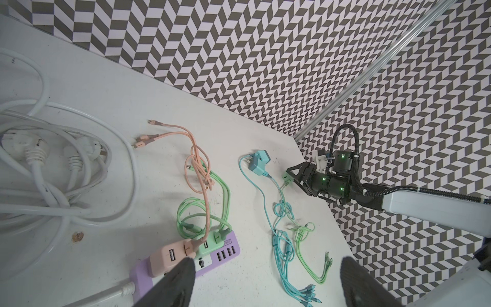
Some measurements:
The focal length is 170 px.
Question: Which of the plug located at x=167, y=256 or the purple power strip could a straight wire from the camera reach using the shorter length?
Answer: The plug

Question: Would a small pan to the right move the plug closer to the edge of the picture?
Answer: Yes

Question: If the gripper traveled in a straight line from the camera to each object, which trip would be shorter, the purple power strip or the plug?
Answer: The plug

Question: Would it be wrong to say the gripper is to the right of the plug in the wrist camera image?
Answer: No

